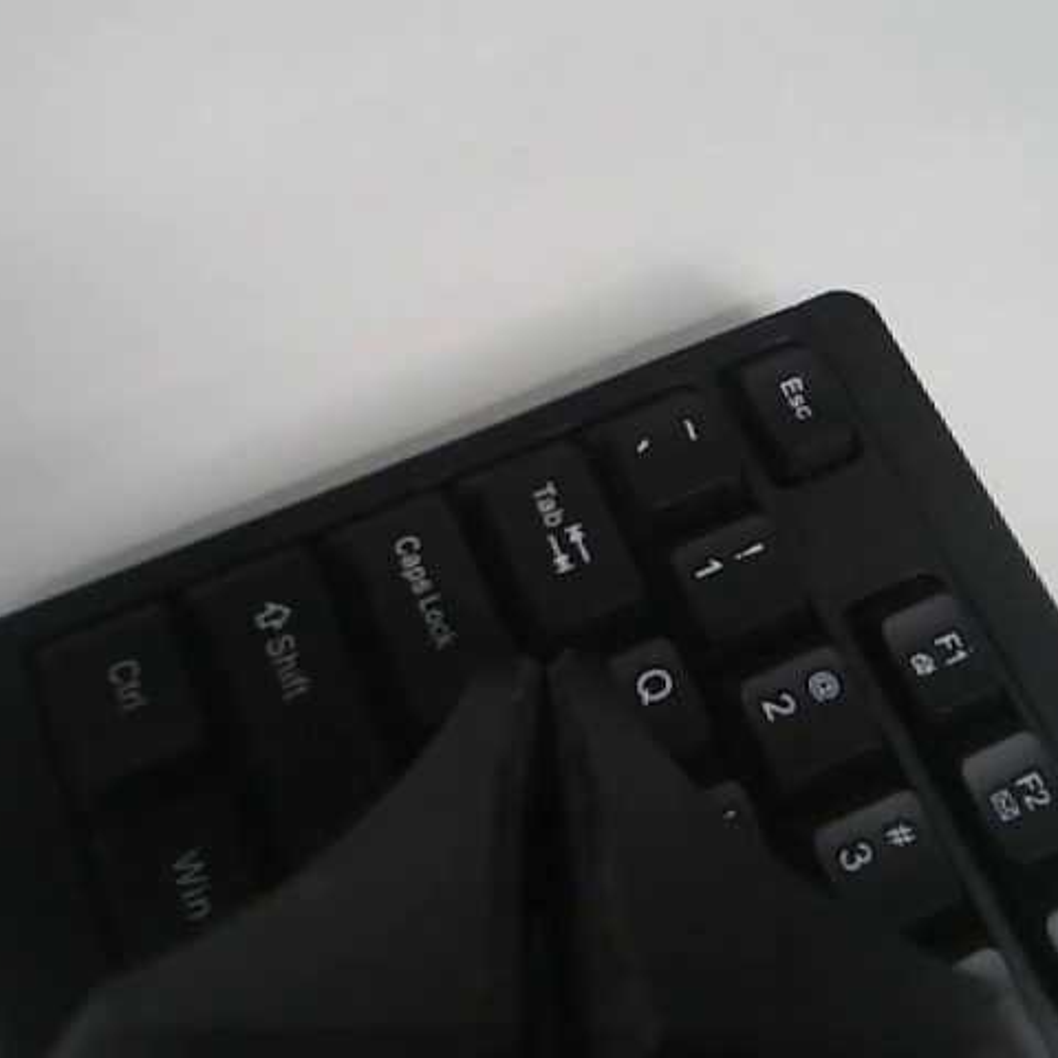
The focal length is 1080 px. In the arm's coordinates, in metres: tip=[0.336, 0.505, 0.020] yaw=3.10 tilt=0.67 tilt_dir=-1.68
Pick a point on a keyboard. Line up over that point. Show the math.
Keyboard: pixel (752, 519)
Going straight down, the gripper lands at: (521, 799)
Offset right in the image ≈ 0.028 m
Offset up in the image ≈ 0.035 m
Image right, in the arm's axes = (cos(yaw), sin(yaw)) = (cos(3.10), sin(3.10)) = (-0.999, 0.042)
Image up, in the arm's axes = (-sin(yaw), cos(yaw)) = (-0.042, -0.999)
Move = offset right * image right + offset up * image up = 0.028 * (-0.999, 0.042) + 0.035 * (-0.042, -0.999) = (-0.029, -0.034) m
Target = tip + move = (0.336, 0.505) + (-0.029, -0.034) = (0.307, 0.471) m
Length of the move = sqrt((-0.029)^2 + (-0.034)^2) = 0.045 m
Already lined up (within 0.02 m)? 0.045 >= 0.02, so no
